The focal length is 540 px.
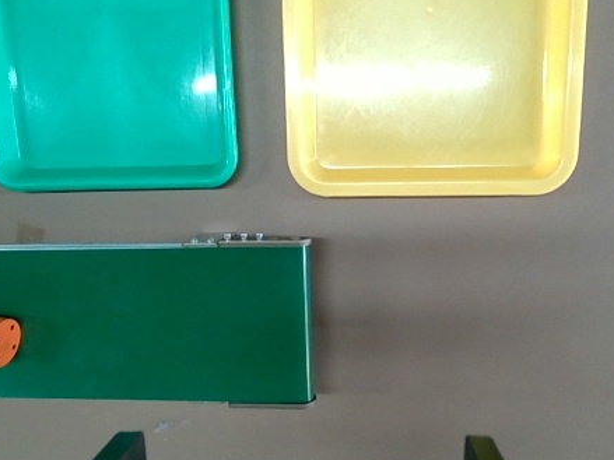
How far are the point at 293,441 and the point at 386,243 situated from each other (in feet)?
0.793

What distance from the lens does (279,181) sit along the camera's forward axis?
54.1cm

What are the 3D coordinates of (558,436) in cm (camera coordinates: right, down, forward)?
(26.5, 21.8, 54.2)

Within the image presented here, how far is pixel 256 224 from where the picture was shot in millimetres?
552

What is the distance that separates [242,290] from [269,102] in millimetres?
182

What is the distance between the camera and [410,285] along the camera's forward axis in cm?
53.8

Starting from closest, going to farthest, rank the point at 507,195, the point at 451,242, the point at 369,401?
the point at 507,195 < the point at 451,242 < the point at 369,401

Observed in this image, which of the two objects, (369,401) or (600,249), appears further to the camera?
(369,401)

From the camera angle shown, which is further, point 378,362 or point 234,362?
point 378,362

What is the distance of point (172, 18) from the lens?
1.741ft

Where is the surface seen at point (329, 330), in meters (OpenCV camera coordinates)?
(0.024, 0.105, 0.558)

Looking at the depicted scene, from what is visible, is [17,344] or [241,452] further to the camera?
[241,452]

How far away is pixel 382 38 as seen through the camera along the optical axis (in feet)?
1.659

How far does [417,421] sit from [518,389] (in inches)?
4.35

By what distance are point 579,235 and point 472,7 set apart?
0.238 meters

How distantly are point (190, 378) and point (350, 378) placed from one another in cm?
16.4

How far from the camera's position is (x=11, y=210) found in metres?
0.588

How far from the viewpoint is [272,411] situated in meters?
0.582

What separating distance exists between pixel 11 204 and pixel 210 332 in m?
0.264

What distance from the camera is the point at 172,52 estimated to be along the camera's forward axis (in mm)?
536

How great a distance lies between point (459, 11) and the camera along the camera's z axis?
492mm

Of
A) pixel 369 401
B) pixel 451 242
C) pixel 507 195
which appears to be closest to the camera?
pixel 507 195

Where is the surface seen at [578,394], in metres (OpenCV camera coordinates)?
(0.280, 0.171, 0.532)
